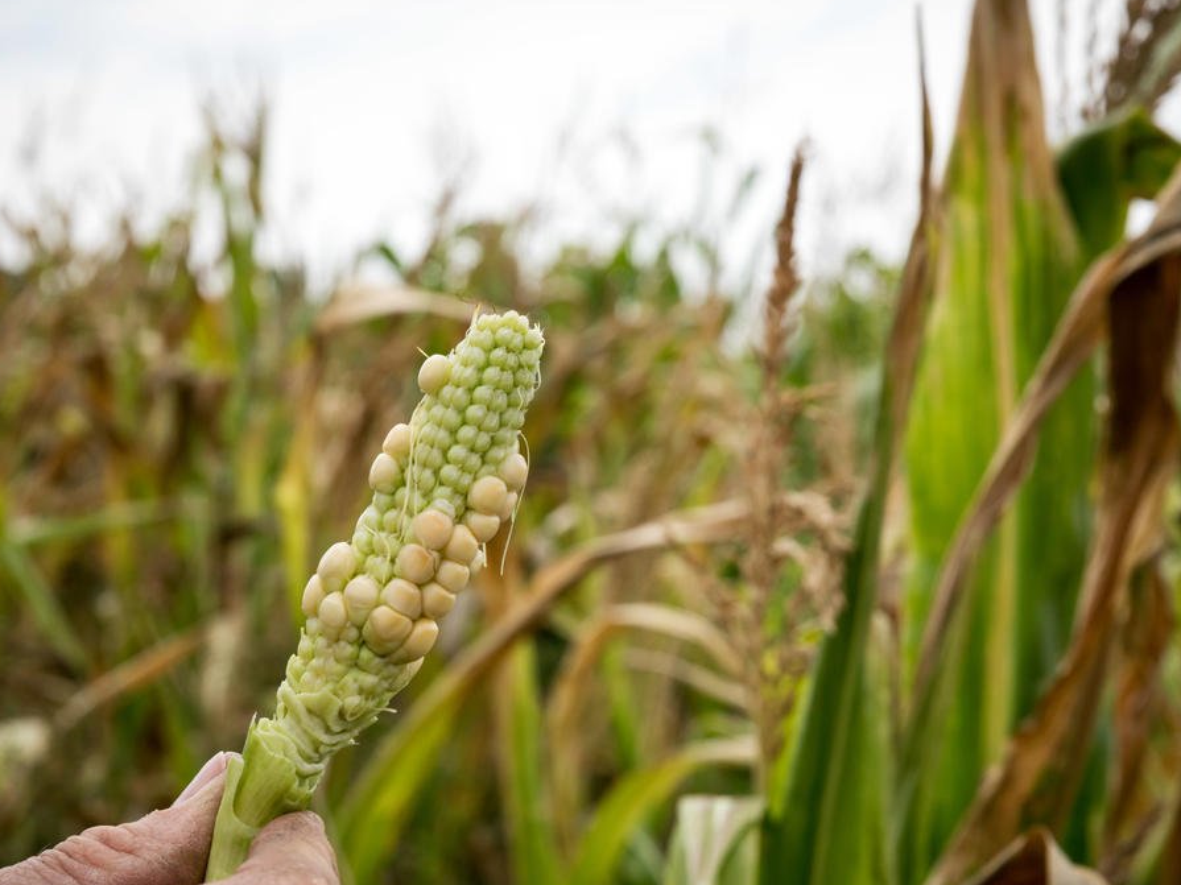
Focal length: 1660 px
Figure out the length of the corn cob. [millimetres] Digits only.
120
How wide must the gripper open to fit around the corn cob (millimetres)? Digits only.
24
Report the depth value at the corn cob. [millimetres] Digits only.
316
